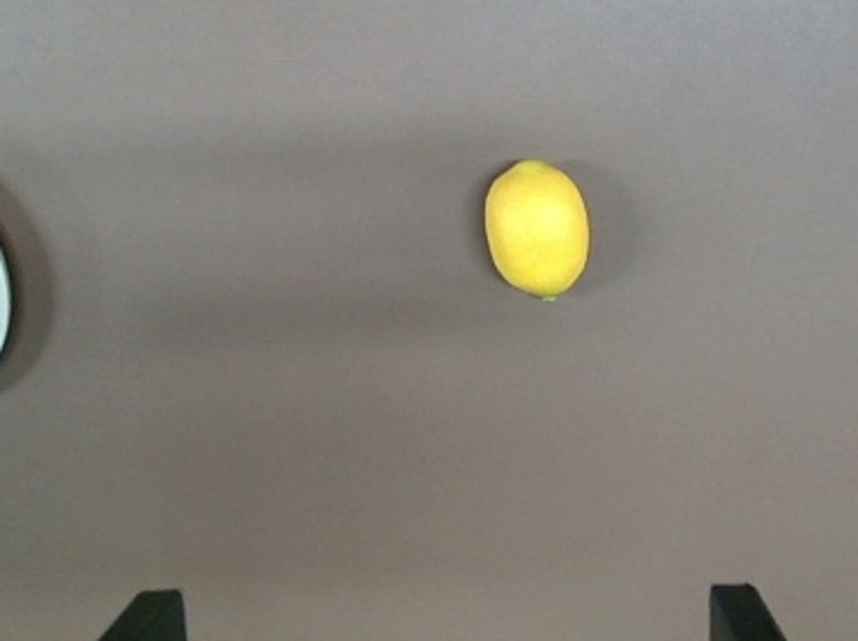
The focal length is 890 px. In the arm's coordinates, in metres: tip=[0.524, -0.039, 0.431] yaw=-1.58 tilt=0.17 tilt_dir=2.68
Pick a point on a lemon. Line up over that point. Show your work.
Lemon: pixel (537, 224)
Spot straight below the gripper: (531, 205)
Offset right in the picture ≈ 0.004 m
Offset up in the picture ≈ -0.010 m
Picture right, in the arm's axes = (cos(yaw), sin(yaw)) = (cos(-1.58), sin(-1.58)) = (-0.009, -1.000)
Picture up, in the arm's axes = (-sin(yaw), cos(yaw)) = (1.000, -0.009)
Move = offset right · picture right + offset up · picture up = 0.004 · (-0.009, -1.000) + (-0.010) · (1.000, -0.009) = (-0.010, -0.004) m
Goal = tip + move = (0.524, -0.039) + (-0.010, -0.004) = (0.514, -0.043) m
Length of the move = √((-0.010)² + (-0.004)²) = 0.011 m
Lined up already (within 0.02 m)? 0.011 < 0.02, so yes
